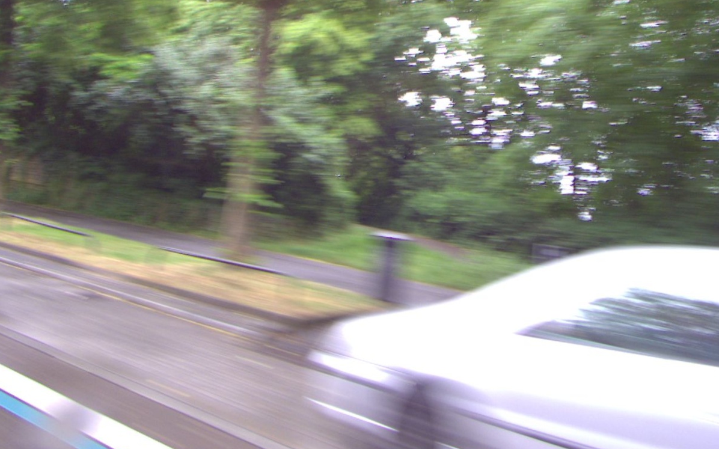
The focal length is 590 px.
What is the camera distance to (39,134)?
82.2ft

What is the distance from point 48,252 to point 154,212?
8.15 meters

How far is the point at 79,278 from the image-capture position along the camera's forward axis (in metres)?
9.33

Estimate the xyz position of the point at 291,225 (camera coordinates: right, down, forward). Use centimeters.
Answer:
(-185, 4, 1690)

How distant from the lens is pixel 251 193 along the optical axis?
950 cm

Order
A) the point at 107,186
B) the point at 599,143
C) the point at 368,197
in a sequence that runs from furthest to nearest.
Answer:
the point at 368,197
the point at 107,186
the point at 599,143

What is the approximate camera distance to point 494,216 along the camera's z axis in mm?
18043

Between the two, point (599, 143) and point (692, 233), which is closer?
point (692, 233)

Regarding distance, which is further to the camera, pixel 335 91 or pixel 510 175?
pixel 335 91

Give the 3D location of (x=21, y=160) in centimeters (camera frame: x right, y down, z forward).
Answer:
(-1317, -244, 2478)

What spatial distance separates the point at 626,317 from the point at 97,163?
73.6 feet

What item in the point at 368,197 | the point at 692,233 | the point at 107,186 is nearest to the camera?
the point at 692,233

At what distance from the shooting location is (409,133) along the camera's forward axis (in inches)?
1035

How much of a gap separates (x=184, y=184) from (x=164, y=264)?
9.39 meters

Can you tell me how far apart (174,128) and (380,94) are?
8260 mm

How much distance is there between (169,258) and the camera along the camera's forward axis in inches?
445

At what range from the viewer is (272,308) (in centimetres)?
791

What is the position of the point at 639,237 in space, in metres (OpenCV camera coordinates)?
(6.64, 0.30, 13.47)

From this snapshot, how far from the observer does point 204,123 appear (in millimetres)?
18366

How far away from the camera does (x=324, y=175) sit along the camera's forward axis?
16.8 meters

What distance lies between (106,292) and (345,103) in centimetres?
1497

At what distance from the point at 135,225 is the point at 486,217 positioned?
10910 millimetres
